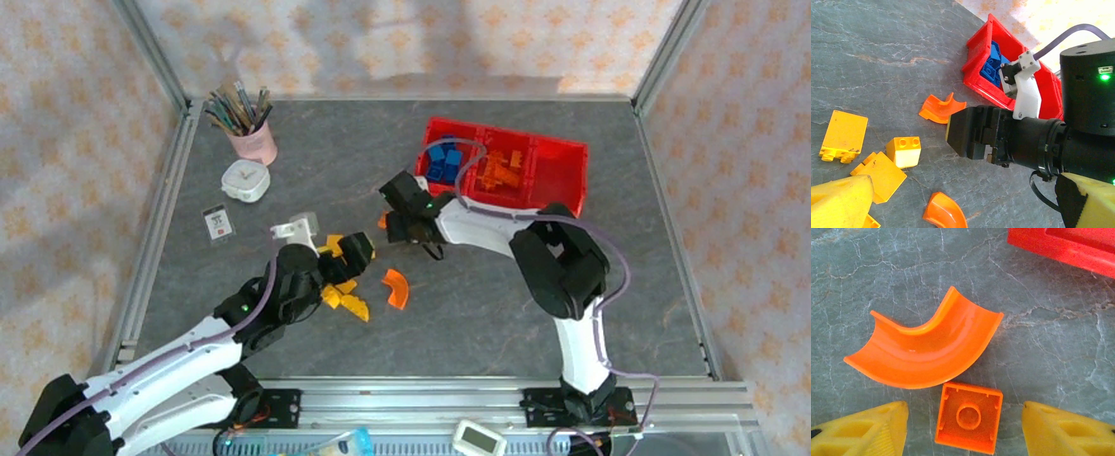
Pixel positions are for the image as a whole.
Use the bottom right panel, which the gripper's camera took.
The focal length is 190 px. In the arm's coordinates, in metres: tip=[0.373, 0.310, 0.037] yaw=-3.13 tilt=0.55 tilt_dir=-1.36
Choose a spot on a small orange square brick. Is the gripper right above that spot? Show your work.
Small orange square brick: pixel (969, 422)
Spot straight below the gripper: (967, 407)
Gap right in the image ≈ 0.001 m
Gap up in the image ≈ -0.008 m
Image right, in the arm's axes = (cos(yaw), sin(yaw)) = (cos(-3.13), sin(-3.13)) = (-1.000, -0.012)
Image up, in the arm's axes = (-sin(yaw), cos(yaw)) = (0.012, -1.000)
Move = gap right * image right + gap up * image up = 0.001 * (-1.000, -0.012) + (-0.008) * (0.012, -1.000) = (-0.001, 0.008) m
Target = tip + move = (0.373, 0.310) + (-0.001, 0.008) = (0.372, 0.318) m
Length of the move = sqrt((-0.001)^2 + 0.008^2) = 0.008 m
Lined up (within 0.02 m)? 0.008 < 0.02, so yes
